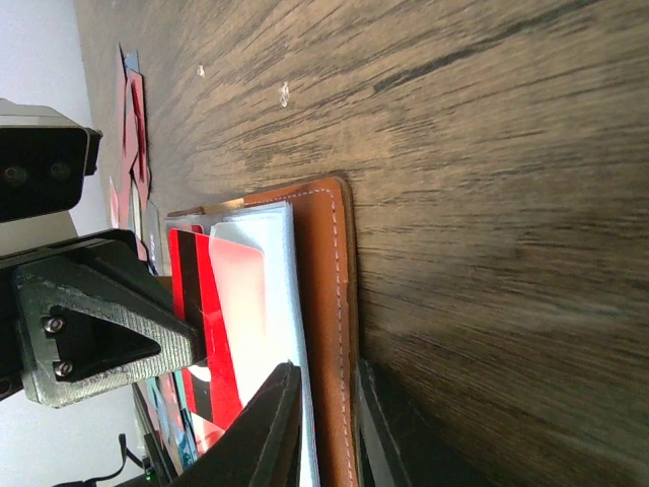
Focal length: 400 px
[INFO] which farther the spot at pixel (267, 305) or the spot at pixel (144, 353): The spot at pixel (144, 353)
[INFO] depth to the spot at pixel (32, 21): 63.8 cm
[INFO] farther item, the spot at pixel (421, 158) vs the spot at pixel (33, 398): The spot at pixel (33, 398)
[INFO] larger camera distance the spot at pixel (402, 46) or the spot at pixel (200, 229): The spot at pixel (200, 229)
